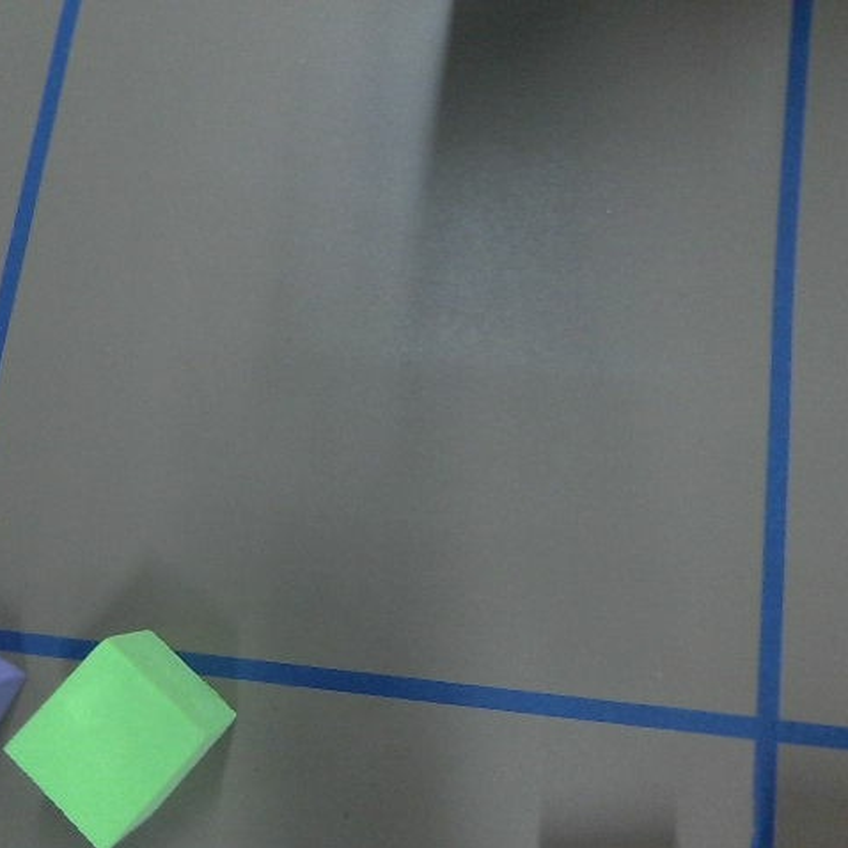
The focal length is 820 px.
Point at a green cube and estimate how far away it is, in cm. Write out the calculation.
Pixel: (109, 745)
Endpoints: (65, 682), (173, 786)
Apparent size = √((173 − 65)² + (786 − 682)²) = 150 px
Physical size ≈ 6.2 cm
Depth = focal length × physical size ÷ apparent size = 820 × 6.2 ÷ 150 = 33.9 cm
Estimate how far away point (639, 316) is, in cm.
40.4
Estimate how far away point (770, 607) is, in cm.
37.5
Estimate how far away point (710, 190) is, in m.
0.413
